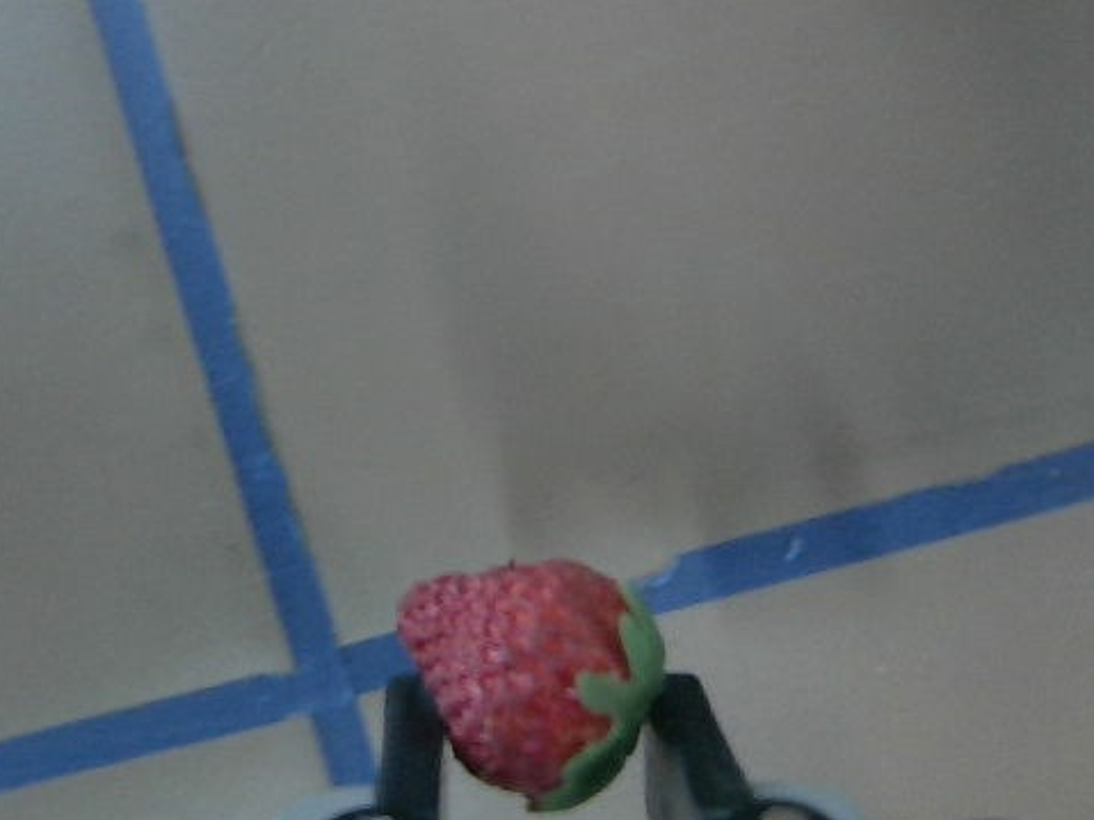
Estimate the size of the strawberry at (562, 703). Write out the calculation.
Actual size ≈ 3.2 cm
Endpoints: (498, 569), (602, 787)
Size in the image = √((602 − 498)² + (787 − 569)²) = 242 px
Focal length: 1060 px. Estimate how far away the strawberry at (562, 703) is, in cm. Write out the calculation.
Depth = focal length × actual size / size in the image = 1060 × 3.2 / 242 = 14.0 cm
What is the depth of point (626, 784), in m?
0.20
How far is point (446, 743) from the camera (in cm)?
13.8
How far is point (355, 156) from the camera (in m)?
0.20
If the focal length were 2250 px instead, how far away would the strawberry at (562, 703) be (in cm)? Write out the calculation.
Depth = focal length × actual size / size in the image = 2250 × 3.2 / 242 = 29.8 cm
